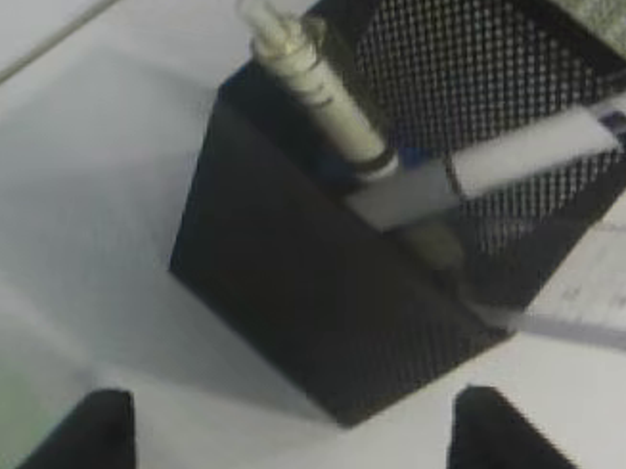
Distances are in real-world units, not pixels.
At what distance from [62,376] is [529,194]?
135mm

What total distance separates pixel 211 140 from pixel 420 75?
7.3 centimetres

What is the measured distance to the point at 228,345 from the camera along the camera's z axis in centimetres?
27.3

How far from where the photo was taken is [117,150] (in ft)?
0.940

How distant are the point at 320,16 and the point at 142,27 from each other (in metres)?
0.124

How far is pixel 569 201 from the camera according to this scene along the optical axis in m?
0.215

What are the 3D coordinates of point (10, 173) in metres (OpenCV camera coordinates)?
(-0.090, -0.018, 0.276)

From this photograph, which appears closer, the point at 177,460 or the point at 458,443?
the point at 458,443

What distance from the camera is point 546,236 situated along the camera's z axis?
0.195 metres

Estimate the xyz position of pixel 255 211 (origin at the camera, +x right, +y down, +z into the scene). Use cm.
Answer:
(-1.2, -0.5, 20.4)

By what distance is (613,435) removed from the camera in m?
0.289

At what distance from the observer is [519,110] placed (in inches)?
9.02

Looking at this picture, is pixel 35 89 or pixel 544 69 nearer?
pixel 544 69

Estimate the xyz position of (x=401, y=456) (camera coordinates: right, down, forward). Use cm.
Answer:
(2.5, 6.3, 27.3)

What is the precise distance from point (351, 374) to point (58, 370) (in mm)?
83

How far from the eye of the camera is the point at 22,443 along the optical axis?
0.222 m

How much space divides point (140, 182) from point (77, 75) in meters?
0.041

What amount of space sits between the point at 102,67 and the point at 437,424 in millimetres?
150

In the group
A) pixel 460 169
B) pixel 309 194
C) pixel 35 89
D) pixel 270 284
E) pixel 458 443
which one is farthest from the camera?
pixel 35 89

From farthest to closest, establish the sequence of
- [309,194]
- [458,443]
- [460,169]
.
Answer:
[460,169] > [309,194] > [458,443]

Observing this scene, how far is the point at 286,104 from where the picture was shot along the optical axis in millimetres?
193

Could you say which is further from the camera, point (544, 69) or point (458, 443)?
point (544, 69)

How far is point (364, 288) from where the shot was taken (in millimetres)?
195
